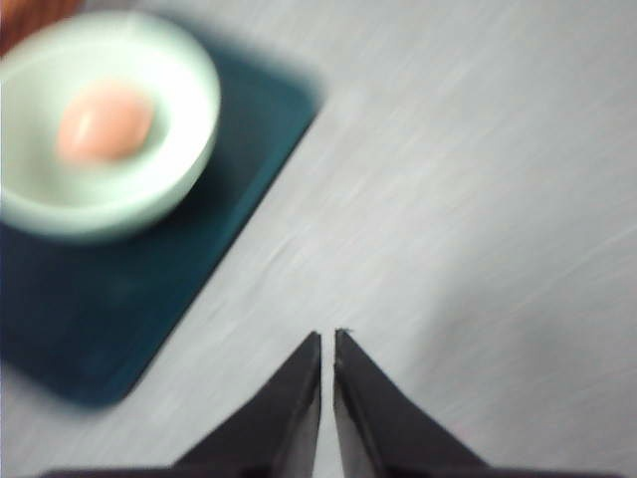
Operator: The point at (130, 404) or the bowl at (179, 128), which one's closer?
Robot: the point at (130, 404)
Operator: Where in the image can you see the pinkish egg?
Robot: (105, 120)
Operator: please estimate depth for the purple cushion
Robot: no purple cushion visible
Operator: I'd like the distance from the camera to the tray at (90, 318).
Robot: roughly 276 mm
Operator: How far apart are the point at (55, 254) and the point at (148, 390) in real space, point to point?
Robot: roughly 110 mm
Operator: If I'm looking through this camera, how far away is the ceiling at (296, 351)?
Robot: no ceiling in view
